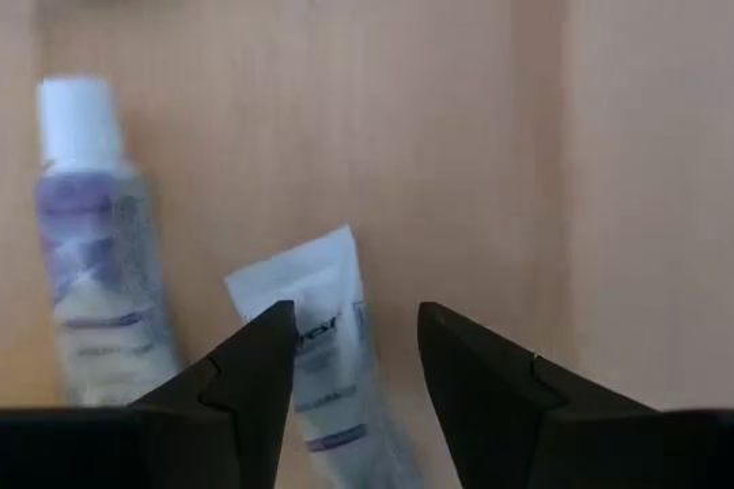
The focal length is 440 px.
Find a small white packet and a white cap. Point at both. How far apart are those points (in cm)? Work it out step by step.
Small white packet: pixel (310, 276), depth ~ 11.3 cm
White cap: pixel (80, 135), depth ~ 9.5 cm
Difference in the image plane ~ 5.9 cm
Depth difference = 11.3 - 9.5 = 1.8 cm
Straight-line distance = sqrt(difference in the image plane**2 + depth difference**2) = sqrt(5.9**2 + 1.8**2) = 6.2 cm
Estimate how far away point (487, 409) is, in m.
0.072
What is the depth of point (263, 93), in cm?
11.5
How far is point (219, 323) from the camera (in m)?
0.119
